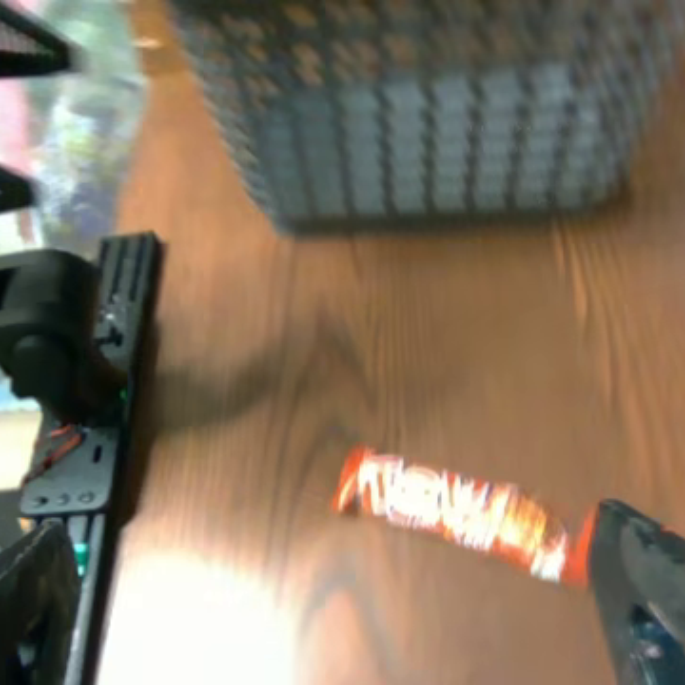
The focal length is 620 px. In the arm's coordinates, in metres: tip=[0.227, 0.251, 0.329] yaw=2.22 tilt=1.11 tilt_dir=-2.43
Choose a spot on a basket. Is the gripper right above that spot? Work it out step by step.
Basket: pixel (415, 111)
Going straight down, the gripper lands: below the image
Gap right in the image ≈ 0.051 m
Gap up in the image ≈ 0.402 m
Image right, in the arm's axes = (cos(yaw), sin(yaw)) = (cos(2.22), sin(2.22)) = (-0.605, 0.797)
Image up, in the arm's axes = (-sin(yaw), cos(yaw)) = (-0.797, -0.605)
Move = gap right × image right + gap up × image up = 0.051 × (-0.605, 0.797) + 0.402 × (-0.797, -0.605) = (-0.351, -0.203) m
New position = tip + move = (0.227, 0.251) + (-0.351, -0.203) = (-0.124, 0.048) m
Distance to move = √((-0.351)² + (-0.203)²) = 0.405 m
Lined up (within 0.02 m)? 0.405 ≥ 0.02, so no
